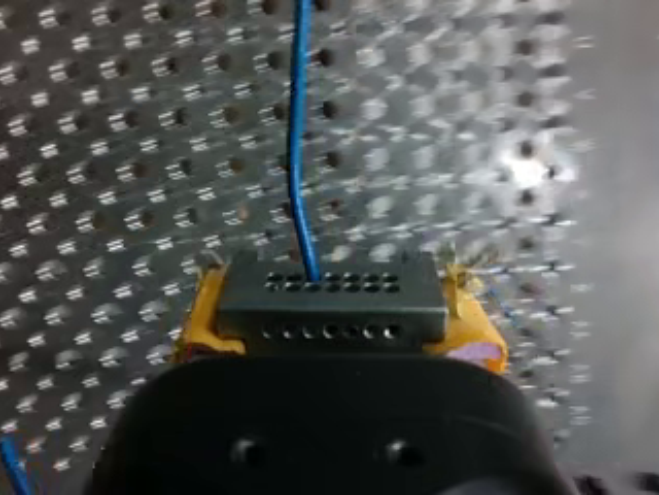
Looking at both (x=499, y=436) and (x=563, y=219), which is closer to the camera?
(x=499, y=436)

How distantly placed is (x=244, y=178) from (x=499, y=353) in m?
0.158

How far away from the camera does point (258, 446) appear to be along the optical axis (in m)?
0.074

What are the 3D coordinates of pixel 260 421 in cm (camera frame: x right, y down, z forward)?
(-0.9, 2.2, 7.7)

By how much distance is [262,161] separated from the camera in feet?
0.831

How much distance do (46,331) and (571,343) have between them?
0.750 ft

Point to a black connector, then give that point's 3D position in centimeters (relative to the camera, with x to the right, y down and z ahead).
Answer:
(328,295), at (0.0, 0.9, 11.9)

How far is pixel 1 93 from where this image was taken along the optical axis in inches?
9.69

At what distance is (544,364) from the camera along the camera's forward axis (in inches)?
10.75

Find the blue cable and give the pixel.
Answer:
(297, 155)

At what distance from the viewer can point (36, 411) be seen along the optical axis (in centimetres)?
27.4

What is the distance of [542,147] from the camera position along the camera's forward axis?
0.835 feet

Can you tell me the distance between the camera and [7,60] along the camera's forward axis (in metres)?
0.244

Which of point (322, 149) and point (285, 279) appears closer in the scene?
point (285, 279)

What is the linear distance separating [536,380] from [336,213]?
117 mm

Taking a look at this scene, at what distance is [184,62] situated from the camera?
0.245 meters

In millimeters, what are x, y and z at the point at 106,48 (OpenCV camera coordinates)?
(-87, -78, 243)

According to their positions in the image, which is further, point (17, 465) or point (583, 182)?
point (17, 465)

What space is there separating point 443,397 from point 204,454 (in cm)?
3.1
